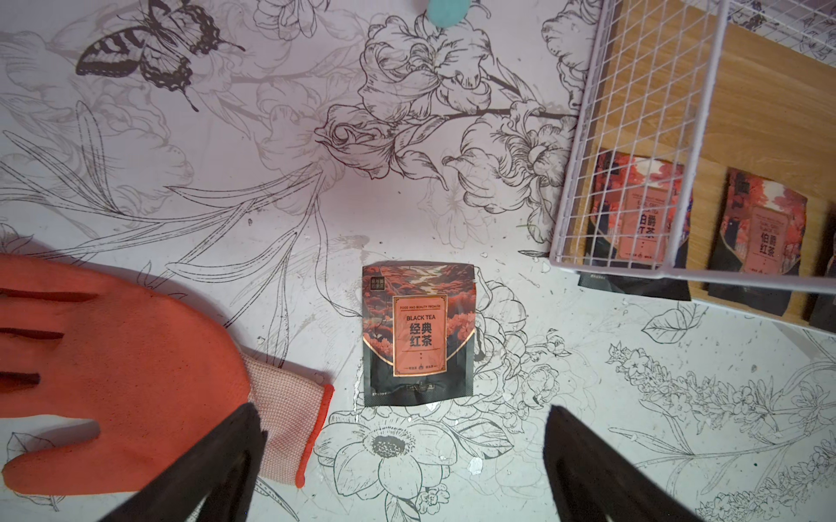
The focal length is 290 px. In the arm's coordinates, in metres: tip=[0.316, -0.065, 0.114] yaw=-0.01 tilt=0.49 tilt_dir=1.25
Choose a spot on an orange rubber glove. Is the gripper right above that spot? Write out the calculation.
Orange rubber glove: at (137, 365)
Where the gripper would land: (380, 335)
Gap right in the image ≈ -0.139 m
Gap up in the image ≈ -0.008 m
Image right, in the arm's axes = (cos(yaw), sin(yaw)) = (cos(-0.01), sin(-0.01)) = (1.000, -0.010)
Image up, in the arm's axes = (-sin(yaw), cos(yaw)) = (0.010, 1.000)
Move = gap right · image right + gap up · image up = -0.139 · (1.000, -0.010) + (-0.008) · (0.010, 1.000) = (-0.139, -0.007) m
New position = tip + move = (0.316, -0.065) + (-0.139, -0.007) = (0.177, -0.072) m
Distance to move = √((-0.139)² + (-0.007)²) = 0.139 m
Lined up (within 0.02 m)? 0.139 ≥ 0.02, so no
